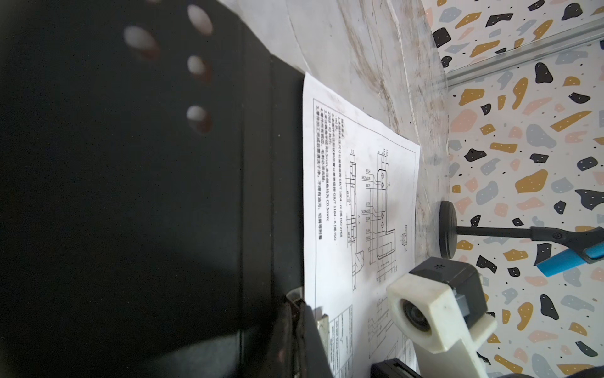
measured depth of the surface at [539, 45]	47.2 cm
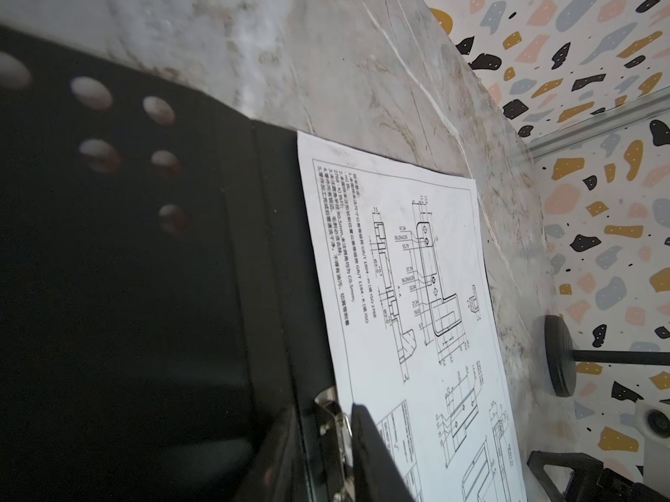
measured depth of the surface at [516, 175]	45.5 cm
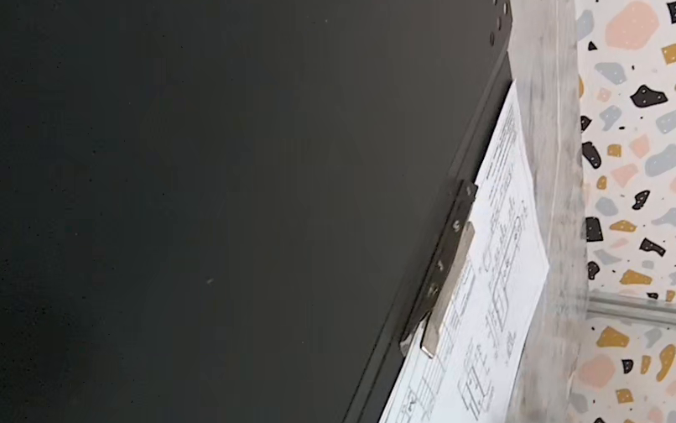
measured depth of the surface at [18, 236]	12.2 cm
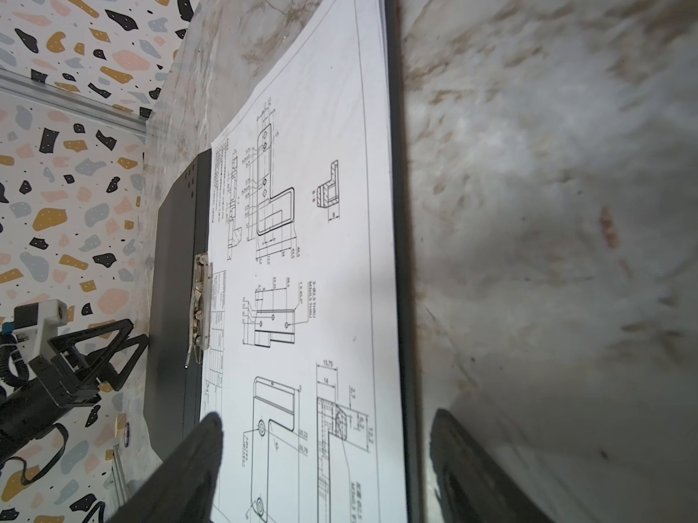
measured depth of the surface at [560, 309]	7.9 cm
